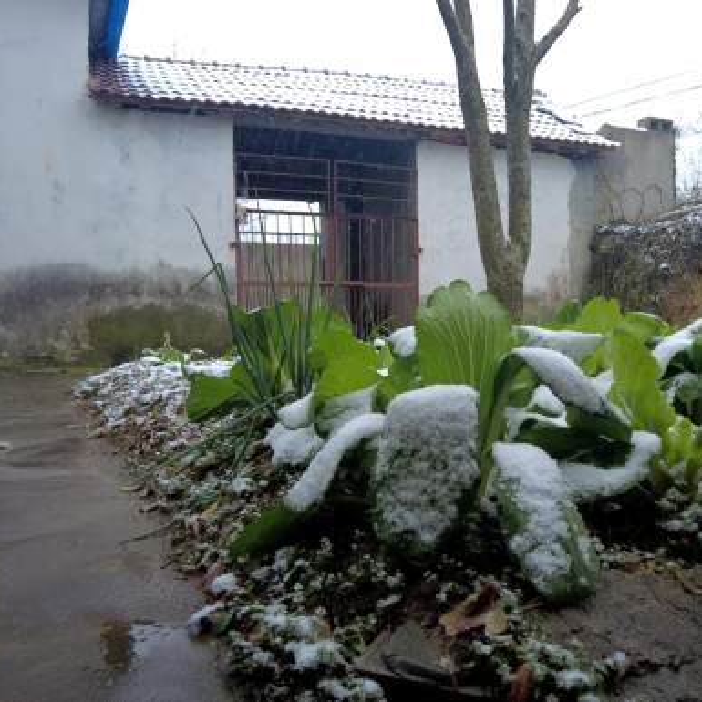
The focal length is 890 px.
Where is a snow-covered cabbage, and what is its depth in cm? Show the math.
Pixel: (425, 467)
Edge pixels: (405, 553), (445, 385)
Size in pixels = sqrt((445 - 405)^2 + (553 - 385)^2) = 173 px
Real size: about 18.0 cm
Distance from the camera = focal length * real size / size in pixels = 890 * 18.0 / 173 = 92.6 cm
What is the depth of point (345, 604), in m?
0.954
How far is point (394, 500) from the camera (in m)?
0.935
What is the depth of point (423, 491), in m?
0.932
